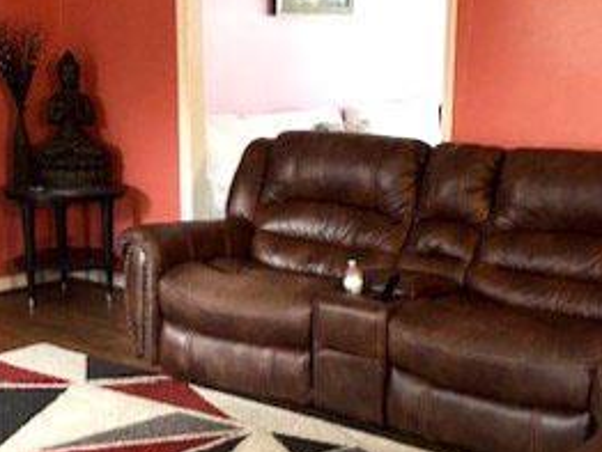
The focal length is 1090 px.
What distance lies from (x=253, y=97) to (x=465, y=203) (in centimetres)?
262

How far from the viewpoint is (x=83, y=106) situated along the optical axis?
567 centimetres

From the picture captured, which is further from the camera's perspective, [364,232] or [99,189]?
[99,189]

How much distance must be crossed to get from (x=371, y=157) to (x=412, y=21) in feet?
11.4

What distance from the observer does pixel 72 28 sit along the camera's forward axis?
584cm

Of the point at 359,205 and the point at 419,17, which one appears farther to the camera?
the point at 419,17

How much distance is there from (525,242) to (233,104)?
2.83m

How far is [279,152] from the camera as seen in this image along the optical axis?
4605 mm

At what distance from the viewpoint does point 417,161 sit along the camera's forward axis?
13.9ft

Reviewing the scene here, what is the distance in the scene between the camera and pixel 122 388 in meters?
4.09

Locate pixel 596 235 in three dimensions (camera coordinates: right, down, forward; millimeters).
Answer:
(1013, 33, 3721)

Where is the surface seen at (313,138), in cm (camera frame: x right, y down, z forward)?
(5, -36, 452)

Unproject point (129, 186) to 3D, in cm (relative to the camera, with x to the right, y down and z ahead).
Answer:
(-90, -20, 573)

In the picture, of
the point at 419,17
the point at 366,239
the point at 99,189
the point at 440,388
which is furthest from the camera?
the point at 419,17

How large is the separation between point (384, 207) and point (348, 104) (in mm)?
2907

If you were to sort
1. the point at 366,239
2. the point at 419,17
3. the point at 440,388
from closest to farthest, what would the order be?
the point at 440,388 < the point at 366,239 < the point at 419,17

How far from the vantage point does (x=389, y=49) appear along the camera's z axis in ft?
24.4

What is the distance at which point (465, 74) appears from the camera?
4415 millimetres

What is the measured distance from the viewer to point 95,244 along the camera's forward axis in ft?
19.5

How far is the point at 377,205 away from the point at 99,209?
2103 millimetres

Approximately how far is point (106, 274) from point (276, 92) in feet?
5.28

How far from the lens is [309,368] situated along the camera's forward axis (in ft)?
12.4

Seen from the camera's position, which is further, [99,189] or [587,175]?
[99,189]
